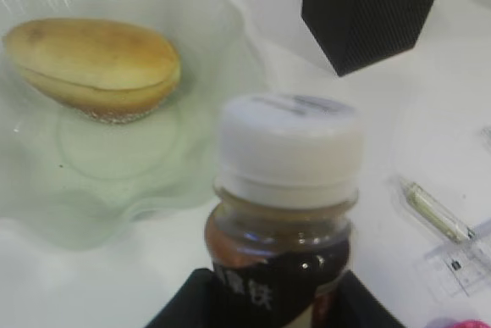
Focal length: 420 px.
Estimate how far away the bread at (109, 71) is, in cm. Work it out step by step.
Physical size: about 10.7 cm
Endpoints: (7, 54), (177, 83)
Size in pixels = sqrt((177 - 7)^2 + (83 - 54)^2) = 172 px
Depth = focal length * physical size / size in pixels = 420 * 10.7 / 172 = 26.1 cm
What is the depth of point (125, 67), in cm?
26.0
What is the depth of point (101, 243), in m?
0.28
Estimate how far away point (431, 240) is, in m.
0.28
